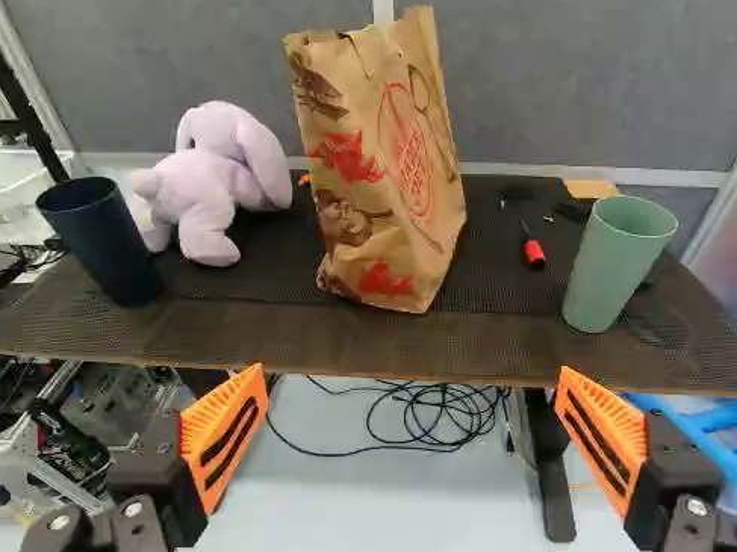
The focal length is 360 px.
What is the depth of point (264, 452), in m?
1.029
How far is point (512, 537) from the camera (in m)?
0.876
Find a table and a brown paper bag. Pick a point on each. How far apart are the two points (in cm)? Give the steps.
Table: at (503, 272), depth ~ 60.3 cm
Brown paper bag: at (394, 212), depth ~ 40.7 cm
Gap in the image plane ~ 18.0 cm
Depth gap = 60.3 - 40.7 = 19.6 cm
Total distance = sqrt(gap in the image plane**2 + depth gap**2) = sqrt(18.0**2 + 19.6**2) = 26.6 cm
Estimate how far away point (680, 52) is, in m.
0.791
